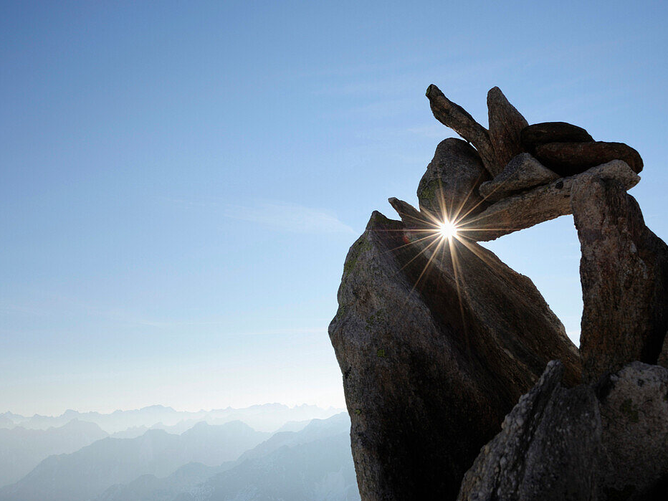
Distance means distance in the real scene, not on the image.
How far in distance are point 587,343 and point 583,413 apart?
4977 millimetres

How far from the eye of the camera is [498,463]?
9.56 meters

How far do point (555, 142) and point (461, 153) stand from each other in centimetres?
469

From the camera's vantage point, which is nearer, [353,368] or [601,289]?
[601,289]

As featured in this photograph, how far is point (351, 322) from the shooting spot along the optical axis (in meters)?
17.9

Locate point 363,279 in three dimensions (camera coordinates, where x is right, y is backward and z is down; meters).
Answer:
(1.32, -18.08, 1.23)

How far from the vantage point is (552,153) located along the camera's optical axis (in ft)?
58.1

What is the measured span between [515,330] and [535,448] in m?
10.7

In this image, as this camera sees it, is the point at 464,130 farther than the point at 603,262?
Yes

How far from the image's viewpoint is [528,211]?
19.4m

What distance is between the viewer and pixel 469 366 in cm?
1623

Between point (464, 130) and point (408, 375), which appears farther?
point (464, 130)

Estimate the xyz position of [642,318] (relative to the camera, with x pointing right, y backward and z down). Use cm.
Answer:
(942, -1286, 207)

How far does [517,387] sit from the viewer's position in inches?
653

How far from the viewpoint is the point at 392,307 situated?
671 inches

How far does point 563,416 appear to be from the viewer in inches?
370

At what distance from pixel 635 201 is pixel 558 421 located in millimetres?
8843

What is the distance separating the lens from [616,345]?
13.0 meters

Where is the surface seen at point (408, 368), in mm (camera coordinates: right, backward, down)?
(2936, -16368, 4539)

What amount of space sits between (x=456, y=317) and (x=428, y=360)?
3.08 m

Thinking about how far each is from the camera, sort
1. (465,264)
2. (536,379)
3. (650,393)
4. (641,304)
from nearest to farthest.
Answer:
(650,393) → (641,304) → (536,379) → (465,264)

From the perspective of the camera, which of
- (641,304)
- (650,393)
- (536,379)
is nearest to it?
(650,393)

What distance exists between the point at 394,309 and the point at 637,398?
8445 millimetres
